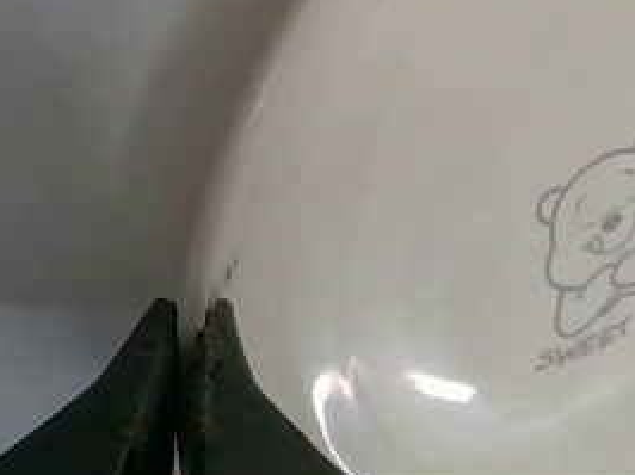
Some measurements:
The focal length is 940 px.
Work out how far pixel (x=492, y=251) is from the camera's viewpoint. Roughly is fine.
17 cm
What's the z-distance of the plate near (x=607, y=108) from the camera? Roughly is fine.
17 cm
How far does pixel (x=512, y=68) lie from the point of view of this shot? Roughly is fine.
15 cm
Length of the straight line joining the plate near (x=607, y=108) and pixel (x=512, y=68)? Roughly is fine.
2 cm
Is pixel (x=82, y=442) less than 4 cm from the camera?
No
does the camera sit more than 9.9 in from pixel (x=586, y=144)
No
